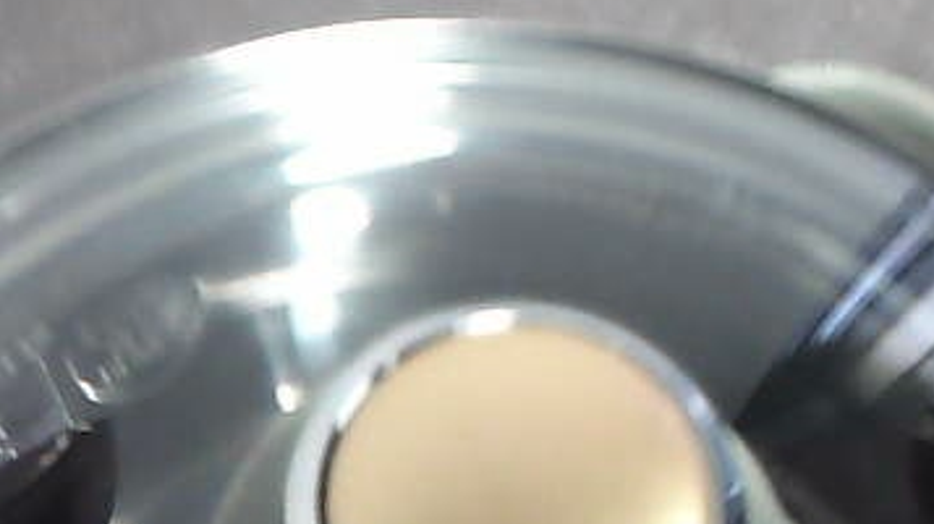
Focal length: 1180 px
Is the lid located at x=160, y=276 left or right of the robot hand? left
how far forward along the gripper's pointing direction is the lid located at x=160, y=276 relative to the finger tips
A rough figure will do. 8 centimetres
